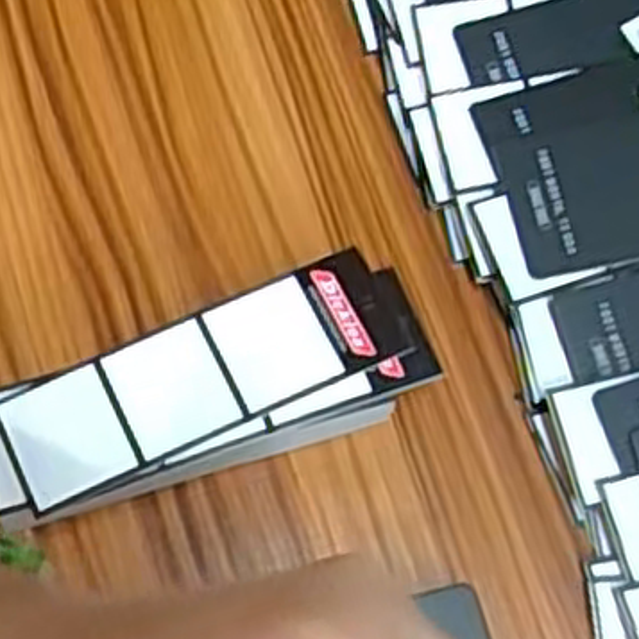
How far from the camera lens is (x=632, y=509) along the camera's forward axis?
346 mm

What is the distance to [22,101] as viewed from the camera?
0.403 metres

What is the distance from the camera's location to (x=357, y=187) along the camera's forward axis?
0.396m

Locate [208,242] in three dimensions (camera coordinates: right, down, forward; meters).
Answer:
(-0.037, -0.026, 0.385)

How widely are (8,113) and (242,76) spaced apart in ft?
0.275

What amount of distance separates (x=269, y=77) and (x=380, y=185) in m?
0.057

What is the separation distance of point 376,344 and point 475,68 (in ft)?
0.364

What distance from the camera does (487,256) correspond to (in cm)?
37.7

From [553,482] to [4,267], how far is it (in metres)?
0.188

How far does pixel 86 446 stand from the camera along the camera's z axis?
0.335 meters

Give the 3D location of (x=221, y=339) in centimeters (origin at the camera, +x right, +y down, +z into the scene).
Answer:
(-2.9, 0.6, 34.2)

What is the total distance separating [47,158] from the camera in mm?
396

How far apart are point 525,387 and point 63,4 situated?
21.5cm

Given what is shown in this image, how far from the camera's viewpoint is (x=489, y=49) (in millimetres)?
400

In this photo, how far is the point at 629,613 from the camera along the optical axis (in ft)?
1.114

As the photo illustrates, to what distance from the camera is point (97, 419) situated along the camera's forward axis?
1.104 ft

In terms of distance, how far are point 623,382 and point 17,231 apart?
20.1 cm

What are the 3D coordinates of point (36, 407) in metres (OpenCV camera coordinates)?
(-0.083, 0.026, 0.333)
